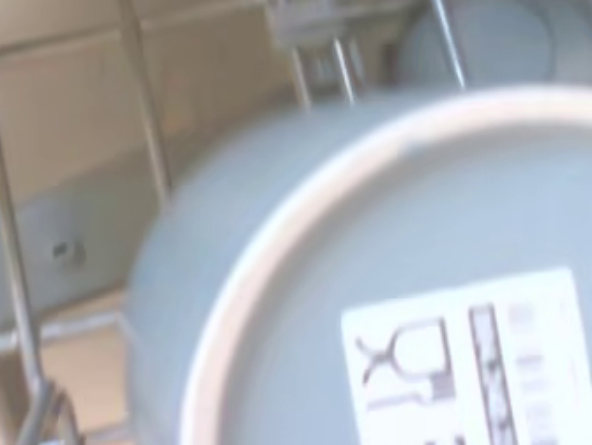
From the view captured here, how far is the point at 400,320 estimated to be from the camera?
109 mm

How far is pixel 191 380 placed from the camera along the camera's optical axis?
0.335 feet

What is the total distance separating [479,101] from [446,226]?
0.01 m

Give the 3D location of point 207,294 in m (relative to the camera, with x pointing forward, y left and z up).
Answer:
(0.107, 0.009, -0.007)

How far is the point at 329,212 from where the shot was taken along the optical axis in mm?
106

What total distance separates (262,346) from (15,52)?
0.14 metres

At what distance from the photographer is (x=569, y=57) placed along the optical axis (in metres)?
0.23

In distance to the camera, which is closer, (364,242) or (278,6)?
(364,242)

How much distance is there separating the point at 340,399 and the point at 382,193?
0.070 feet

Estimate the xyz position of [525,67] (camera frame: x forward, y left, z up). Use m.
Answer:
(0.225, -0.048, 0.032)

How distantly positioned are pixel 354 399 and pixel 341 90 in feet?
0.43

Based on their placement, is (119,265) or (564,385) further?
(119,265)

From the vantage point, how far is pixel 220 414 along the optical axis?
4.09 inches

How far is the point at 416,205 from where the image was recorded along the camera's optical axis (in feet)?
0.36

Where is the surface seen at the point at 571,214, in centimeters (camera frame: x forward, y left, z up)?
(11.1, -2.8, 0.1)

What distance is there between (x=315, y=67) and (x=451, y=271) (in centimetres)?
13.2

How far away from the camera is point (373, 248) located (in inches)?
4.25

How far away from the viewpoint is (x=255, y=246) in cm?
10.3

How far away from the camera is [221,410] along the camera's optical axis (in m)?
0.10
